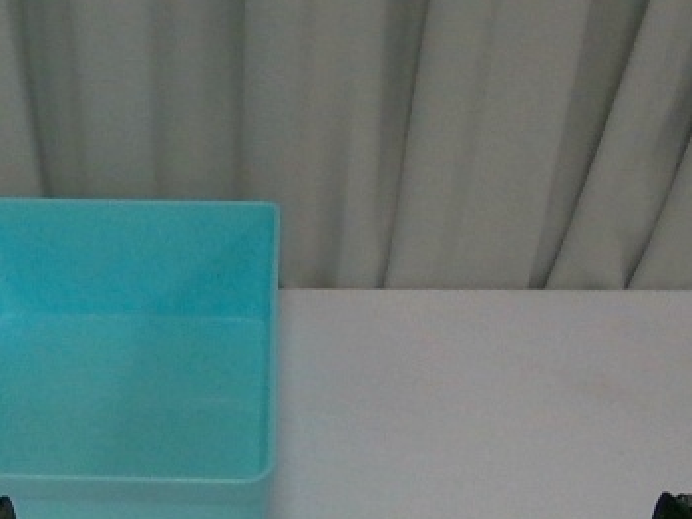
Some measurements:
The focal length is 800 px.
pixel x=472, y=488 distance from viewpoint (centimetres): 48
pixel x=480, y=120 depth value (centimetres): 63
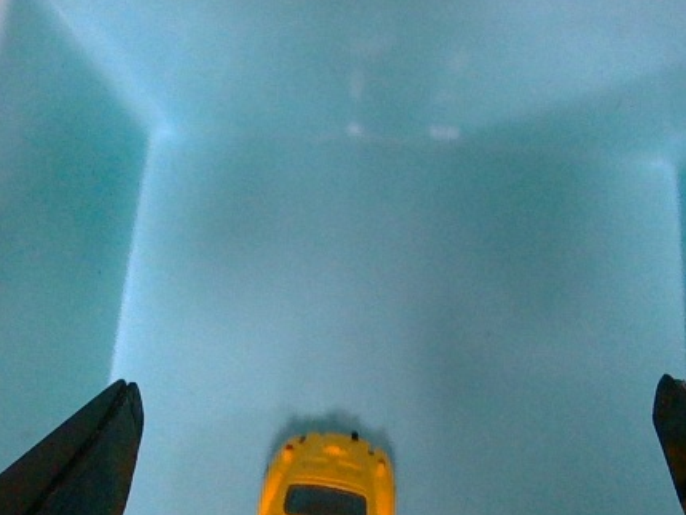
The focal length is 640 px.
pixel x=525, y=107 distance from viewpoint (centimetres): 23
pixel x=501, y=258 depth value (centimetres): 24
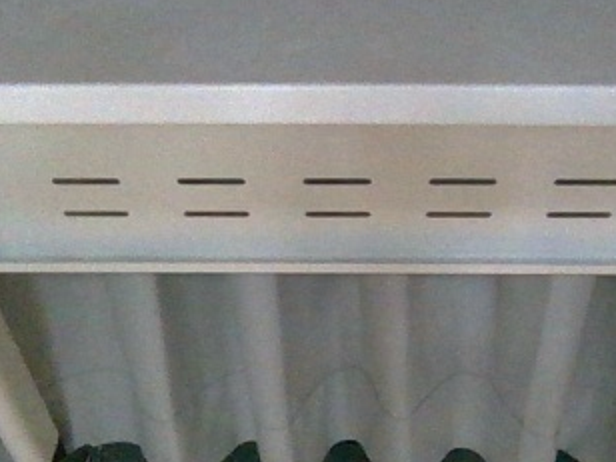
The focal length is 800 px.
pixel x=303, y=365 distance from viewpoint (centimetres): 73
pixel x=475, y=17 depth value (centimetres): 45
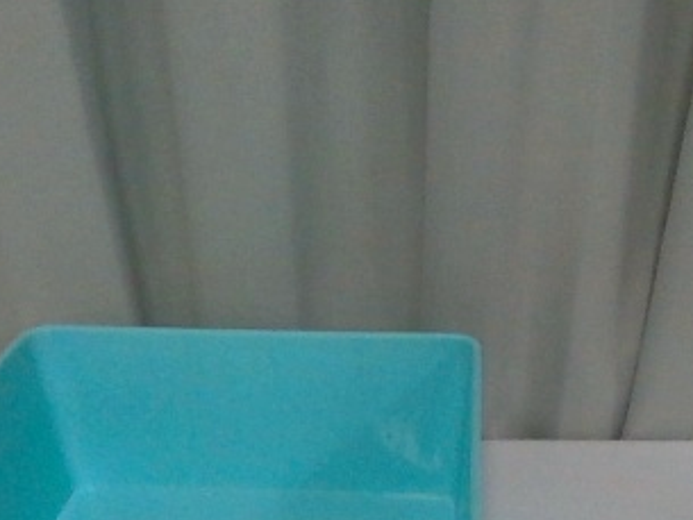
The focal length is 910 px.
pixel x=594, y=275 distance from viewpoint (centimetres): 50
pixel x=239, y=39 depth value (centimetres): 45
